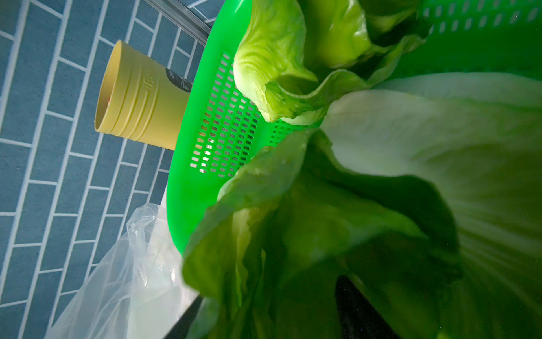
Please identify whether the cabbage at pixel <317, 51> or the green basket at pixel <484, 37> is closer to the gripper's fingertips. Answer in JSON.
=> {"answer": "cabbage"}
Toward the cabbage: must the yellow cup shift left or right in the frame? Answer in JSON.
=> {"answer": "right"}
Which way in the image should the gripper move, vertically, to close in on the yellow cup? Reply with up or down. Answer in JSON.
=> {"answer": "up"}
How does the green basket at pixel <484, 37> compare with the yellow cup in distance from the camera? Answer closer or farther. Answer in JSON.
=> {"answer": "closer"}
